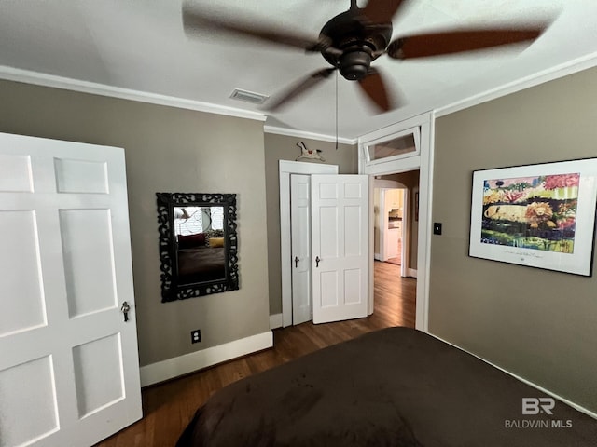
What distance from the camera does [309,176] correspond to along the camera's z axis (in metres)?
3.21

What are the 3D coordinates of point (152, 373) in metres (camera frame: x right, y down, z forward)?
(-1.28, 1.32, 2.13)

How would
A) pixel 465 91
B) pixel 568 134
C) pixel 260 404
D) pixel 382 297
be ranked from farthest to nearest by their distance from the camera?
pixel 382 297 → pixel 465 91 → pixel 568 134 → pixel 260 404

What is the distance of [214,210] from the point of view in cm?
230

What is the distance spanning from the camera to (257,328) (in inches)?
103

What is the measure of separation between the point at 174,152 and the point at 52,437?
207cm

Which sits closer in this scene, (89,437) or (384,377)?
(384,377)

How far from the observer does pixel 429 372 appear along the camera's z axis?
1.36 metres

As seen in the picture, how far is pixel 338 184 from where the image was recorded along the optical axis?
10.4 ft

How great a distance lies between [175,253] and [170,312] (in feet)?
1.75

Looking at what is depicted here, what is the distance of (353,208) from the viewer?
326 cm

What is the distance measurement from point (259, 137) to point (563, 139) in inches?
95.2

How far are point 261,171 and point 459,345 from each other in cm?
260

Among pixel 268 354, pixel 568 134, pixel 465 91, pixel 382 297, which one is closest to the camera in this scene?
pixel 568 134

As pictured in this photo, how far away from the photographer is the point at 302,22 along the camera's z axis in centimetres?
125

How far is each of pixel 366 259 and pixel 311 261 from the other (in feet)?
2.56

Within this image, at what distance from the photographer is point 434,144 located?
2496 millimetres

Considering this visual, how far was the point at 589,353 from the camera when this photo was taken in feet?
5.39

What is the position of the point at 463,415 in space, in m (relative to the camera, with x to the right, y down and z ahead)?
(0.73, 0.85, 1.08)

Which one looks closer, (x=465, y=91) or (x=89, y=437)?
(x=89, y=437)

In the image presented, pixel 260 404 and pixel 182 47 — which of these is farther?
pixel 182 47

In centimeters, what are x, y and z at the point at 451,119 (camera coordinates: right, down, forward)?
(147, -100, 235)

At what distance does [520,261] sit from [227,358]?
274cm
